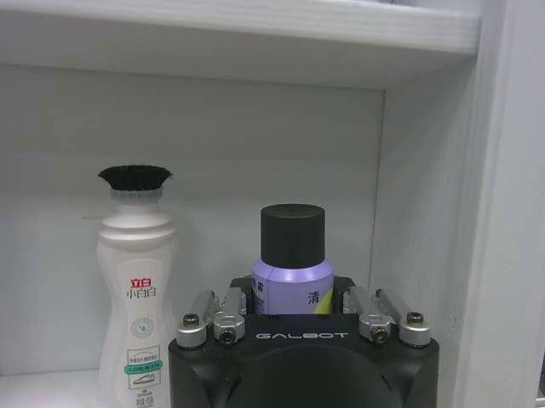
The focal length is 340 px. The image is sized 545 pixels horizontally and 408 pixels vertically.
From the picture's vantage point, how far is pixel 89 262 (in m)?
0.24

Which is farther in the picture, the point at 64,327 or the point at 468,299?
the point at 64,327

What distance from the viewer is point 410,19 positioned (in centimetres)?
14.7

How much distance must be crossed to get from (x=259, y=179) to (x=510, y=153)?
0.16m

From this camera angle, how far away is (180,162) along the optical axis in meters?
0.24

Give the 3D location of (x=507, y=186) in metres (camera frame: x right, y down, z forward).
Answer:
(0.103, -0.010, 0.147)

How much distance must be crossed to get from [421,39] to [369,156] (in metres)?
0.12

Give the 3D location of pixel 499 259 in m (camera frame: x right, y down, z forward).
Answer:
(0.103, 0.024, 0.151)

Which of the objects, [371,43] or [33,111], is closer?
[371,43]

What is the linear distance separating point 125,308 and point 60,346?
0.344ft

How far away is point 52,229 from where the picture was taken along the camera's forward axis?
0.771 feet

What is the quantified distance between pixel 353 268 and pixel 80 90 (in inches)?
9.34

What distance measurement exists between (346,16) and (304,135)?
110 mm

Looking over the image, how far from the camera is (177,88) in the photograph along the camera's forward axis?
22.9 centimetres

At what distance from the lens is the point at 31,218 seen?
232 mm

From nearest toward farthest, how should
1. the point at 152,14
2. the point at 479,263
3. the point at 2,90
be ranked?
the point at 152,14
the point at 479,263
the point at 2,90

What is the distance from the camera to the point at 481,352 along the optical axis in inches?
6.19

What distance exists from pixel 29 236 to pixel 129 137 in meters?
0.10

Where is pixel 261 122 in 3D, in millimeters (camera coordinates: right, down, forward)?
(-9, -62, 243)

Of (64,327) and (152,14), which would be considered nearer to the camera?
(152,14)

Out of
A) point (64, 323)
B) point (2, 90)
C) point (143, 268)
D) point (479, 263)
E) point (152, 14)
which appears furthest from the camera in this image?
point (64, 323)

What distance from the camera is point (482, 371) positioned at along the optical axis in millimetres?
159

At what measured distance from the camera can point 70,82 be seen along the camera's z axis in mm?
220
